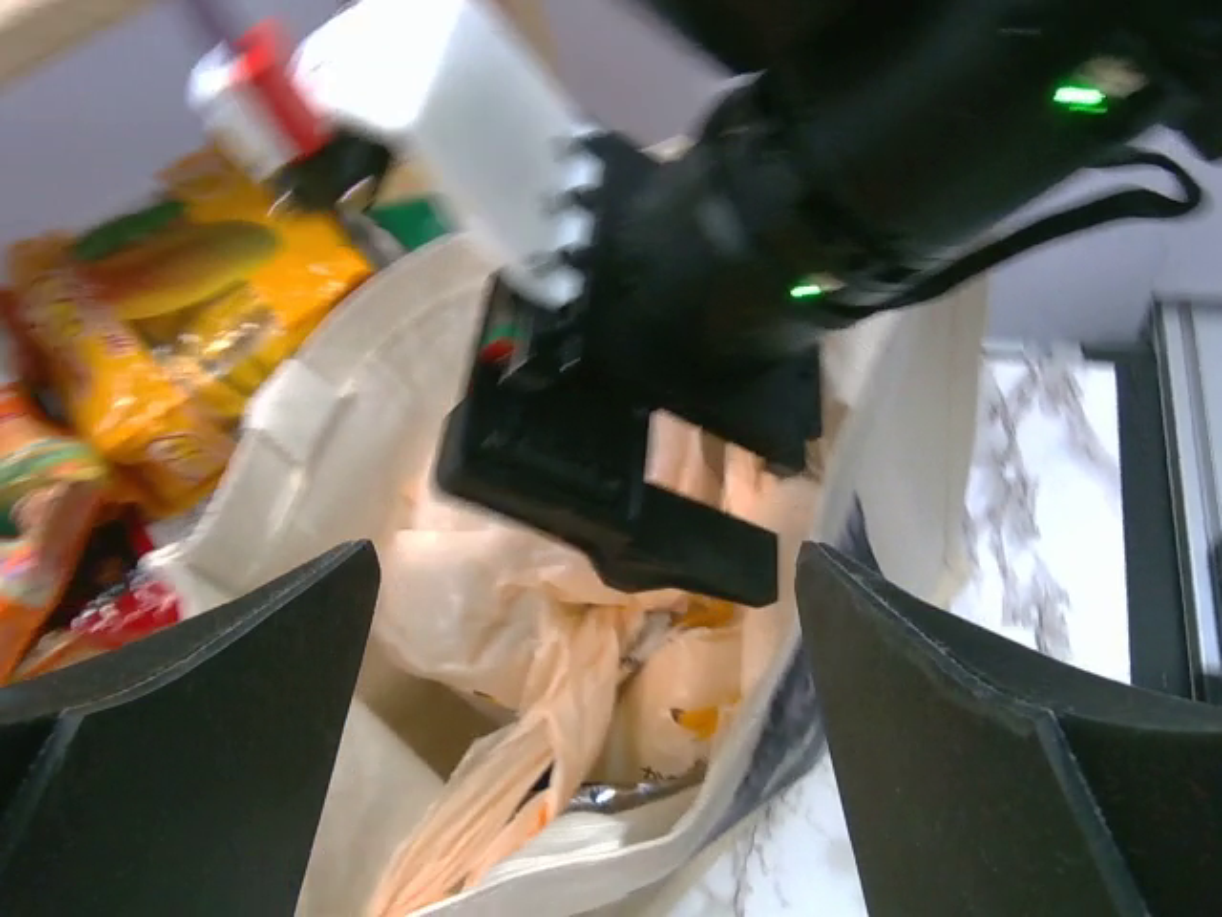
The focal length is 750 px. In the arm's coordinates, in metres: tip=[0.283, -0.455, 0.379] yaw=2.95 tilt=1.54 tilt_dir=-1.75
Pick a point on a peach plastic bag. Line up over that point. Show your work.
Peach plastic bag: at (554, 650)
Spot straight below the gripper: (747, 876)
Error right in the image ~ -0.064 m
Error up in the image ~ 0.066 m
Image right, in the arm's axes = (cos(yaw), sin(yaw)) = (cos(2.95), sin(2.95)) = (-0.982, 0.190)
Image up, in the arm's axes = (-sin(yaw), cos(yaw)) = (-0.190, -0.982)
Move = error right * image right + error up * image up = -0.064 * (-0.982, 0.190) + 0.066 * (-0.190, -0.982) = (0.050, -0.077) m
Target = tip + move = (0.283, -0.455) + (0.050, -0.077) = (0.333, -0.532) m
Distance to move = sqrt(0.050**2 + (-0.077)**2) = 0.092 m
Lined up before moving (within 0.02 m)? 0.092 >= 0.02, so no
